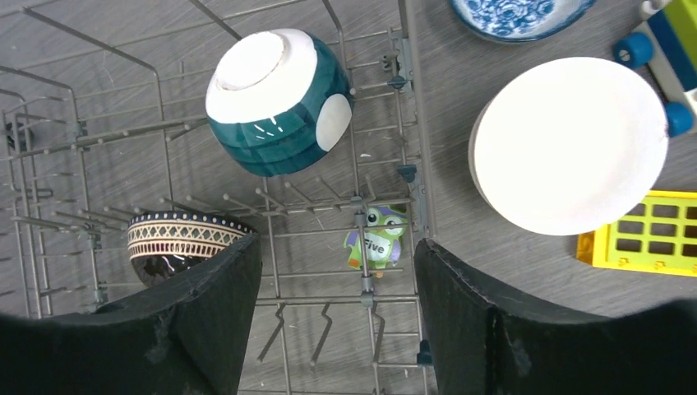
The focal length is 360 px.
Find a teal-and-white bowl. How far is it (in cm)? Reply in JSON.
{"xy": [274, 99], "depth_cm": 22.9}
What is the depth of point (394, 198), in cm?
34.9
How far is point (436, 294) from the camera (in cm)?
11.6
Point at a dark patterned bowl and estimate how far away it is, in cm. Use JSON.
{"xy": [185, 242], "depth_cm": 27.5}
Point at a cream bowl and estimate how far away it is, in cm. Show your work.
Position in the image: (571, 144)
Endpoints: (512, 81), (628, 210)
Size in the image = √((628 - 512)² + (210 - 81)²) = 173 px
True size ≈ 11.5 cm
Distance = focal length × true size / size in the image = 360 × 11.5 / 173 = 23.9 cm
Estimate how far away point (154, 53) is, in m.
0.410
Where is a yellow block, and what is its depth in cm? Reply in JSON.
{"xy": [644, 231], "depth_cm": 27.5}
